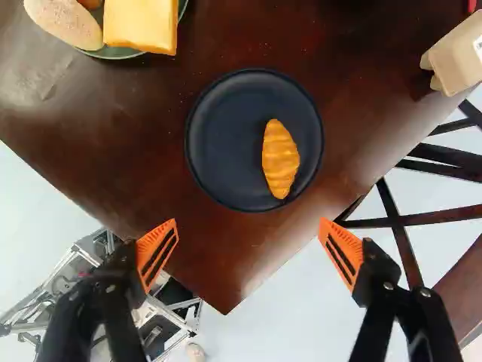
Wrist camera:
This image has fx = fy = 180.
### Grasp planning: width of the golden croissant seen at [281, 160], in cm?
It measures about 6.6 cm.

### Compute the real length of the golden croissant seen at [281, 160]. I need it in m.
It's about 0.138 m long.

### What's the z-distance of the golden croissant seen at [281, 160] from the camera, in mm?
The depth is 310 mm.

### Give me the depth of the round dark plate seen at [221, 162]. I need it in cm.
I'd say 34.8 cm.

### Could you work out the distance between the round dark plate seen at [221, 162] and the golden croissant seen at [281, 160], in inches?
Roughly 4.5 in in a straight line.

